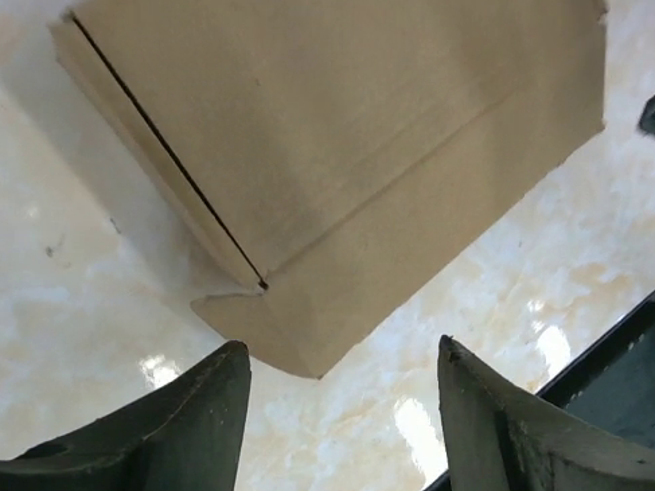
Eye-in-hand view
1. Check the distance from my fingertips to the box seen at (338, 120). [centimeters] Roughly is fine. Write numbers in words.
seven centimetres
